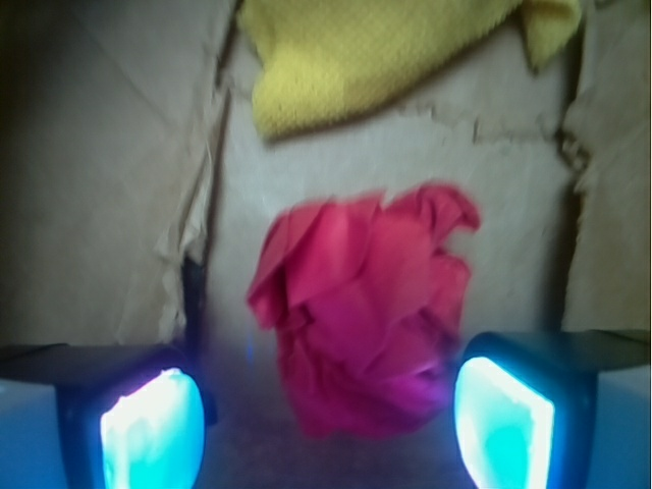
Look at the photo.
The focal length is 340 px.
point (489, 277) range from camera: 9.7 centimetres
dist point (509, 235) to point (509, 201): 1.0 centimetres
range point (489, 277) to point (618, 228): 4.3 centimetres
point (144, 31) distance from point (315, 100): 5.8 centimetres
